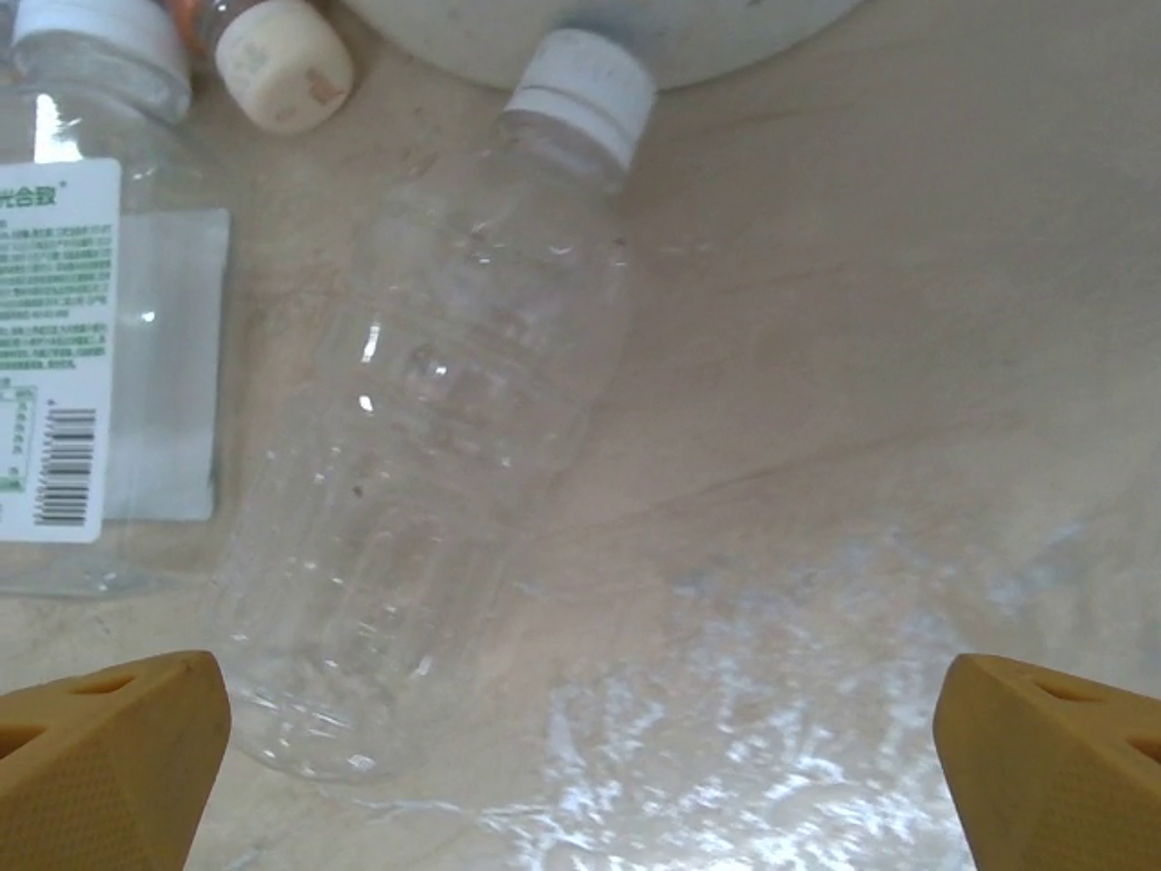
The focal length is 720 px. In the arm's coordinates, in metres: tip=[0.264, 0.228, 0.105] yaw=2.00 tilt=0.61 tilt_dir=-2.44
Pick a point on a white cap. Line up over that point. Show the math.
White cap: pixel (283, 64)
Going straight down, the gripper lands at: (648, 603)
Error right in the picture ≈ -0.090 m
Error up in the picture ≈ 0.138 m
Picture right, in the arm's axes = (cos(yaw), sin(yaw)) = (cos(2.00), sin(2.00)) = (-0.416, 0.909)
Picture up, in the arm's axes = (-sin(yaw), cos(yaw)) = (-0.909, -0.416)
Move = error right · picture right + error up · picture up = -0.090 · (-0.416, 0.909) + 0.138 · (-0.909, -0.416) = (-0.088, -0.139) m
Goal = tip + move = (0.264, 0.228) + (-0.088, -0.139) = (0.176, 0.089) m
Length of the move = √((-0.088)² + (-0.139)²) = 0.165 m
Lined up before moving (within 0.02 m)? 0.165 ≥ 0.02, so no
